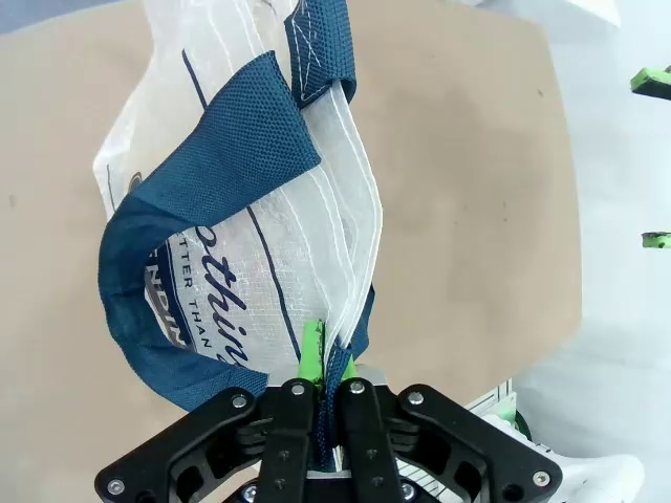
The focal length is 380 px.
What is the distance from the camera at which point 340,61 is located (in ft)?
0.35

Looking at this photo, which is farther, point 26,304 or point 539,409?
point 539,409

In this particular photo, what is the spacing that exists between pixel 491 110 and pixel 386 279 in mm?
290

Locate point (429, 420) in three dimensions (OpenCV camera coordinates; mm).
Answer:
(25, 44, 94)

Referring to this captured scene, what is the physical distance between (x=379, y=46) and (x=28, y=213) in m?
0.42

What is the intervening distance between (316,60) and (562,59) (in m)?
1.02

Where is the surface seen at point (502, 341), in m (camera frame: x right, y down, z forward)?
(0.257, 0.130, 0.536)

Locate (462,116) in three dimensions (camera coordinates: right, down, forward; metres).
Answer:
(0.170, -0.186, 0.464)

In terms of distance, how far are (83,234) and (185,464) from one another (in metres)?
0.31

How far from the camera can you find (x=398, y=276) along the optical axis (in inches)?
17.53

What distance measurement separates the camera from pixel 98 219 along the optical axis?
31.1 cm

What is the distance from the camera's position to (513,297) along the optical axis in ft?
1.76

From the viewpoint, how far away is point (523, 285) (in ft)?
1.78

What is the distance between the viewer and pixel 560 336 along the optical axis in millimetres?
610

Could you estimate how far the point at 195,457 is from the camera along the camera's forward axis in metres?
0.08

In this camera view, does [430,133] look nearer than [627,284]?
Yes

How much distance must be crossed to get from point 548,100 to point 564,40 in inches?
16.85

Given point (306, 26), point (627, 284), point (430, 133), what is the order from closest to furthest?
point (306, 26)
point (430, 133)
point (627, 284)

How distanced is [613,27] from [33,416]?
1.36 meters

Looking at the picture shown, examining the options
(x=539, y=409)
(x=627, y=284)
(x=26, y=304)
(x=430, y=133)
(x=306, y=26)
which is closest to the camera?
(x=306, y=26)

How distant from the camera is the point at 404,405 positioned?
10.2 cm

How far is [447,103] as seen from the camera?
452 mm
